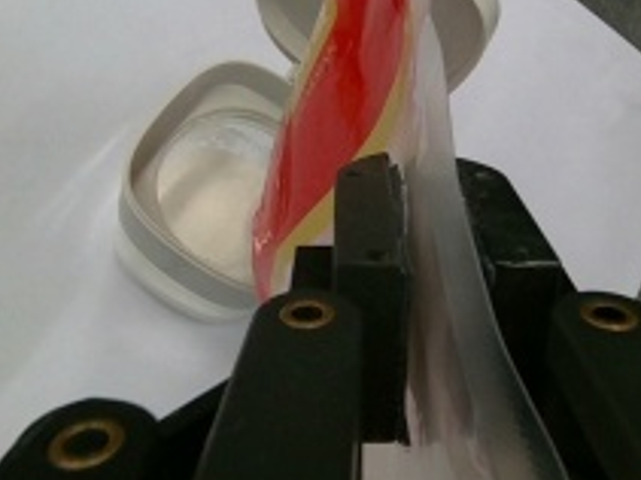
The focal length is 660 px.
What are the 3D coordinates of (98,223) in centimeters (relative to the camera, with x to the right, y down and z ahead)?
(-10.1, -0.8, 30.6)

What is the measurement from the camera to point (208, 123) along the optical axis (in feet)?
0.82

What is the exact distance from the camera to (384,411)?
0.09 m

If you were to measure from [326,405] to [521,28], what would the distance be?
393 mm

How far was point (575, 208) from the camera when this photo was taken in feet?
1.27

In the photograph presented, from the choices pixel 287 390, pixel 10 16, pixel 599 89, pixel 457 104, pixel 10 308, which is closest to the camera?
pixel 287 390

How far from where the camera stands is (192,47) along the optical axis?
34.0cm

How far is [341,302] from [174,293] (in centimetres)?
23.2

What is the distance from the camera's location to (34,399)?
0.28 meters

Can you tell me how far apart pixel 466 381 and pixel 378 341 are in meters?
0.01

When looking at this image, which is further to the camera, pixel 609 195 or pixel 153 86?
pixel 609 195

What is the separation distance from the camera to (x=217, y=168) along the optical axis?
0.33 metres

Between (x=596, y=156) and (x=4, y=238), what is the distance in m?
0.33

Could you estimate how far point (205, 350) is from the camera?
307 mm

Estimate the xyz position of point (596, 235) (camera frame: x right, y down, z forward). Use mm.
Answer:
(166, -3, 387)

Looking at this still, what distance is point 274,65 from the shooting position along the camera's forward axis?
13.80 inches

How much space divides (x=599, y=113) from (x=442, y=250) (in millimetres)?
370

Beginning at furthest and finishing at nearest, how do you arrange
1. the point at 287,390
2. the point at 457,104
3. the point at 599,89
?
the point at 599,89, the point at 457,104, the point at 287,390

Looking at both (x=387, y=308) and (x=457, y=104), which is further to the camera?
(x=457, y=104)

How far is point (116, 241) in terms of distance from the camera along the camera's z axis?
30.5cm

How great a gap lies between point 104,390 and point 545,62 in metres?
0.31

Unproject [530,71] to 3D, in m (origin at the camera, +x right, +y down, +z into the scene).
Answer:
(0.130, -0.104, 0.398)

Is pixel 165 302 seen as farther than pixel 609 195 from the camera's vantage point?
No
